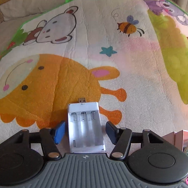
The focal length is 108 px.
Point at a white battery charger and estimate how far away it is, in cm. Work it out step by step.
Location: (85, 127)
Edge pixels: (68, 127), (101, 124)
Size in pixels = sqrt((101 - 68)^2 + (127 - 124)^2) = 33 px
Physical size: about 4.8 cm
Distance = focal length * physical size / size in pixels = 108 * 4.8 / 33 = 15.7 cm
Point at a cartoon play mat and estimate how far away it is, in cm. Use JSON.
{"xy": [49, 86], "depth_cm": 20.1}
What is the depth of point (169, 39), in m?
0.20
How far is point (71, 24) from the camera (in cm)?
33.6
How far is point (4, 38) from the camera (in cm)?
50.7
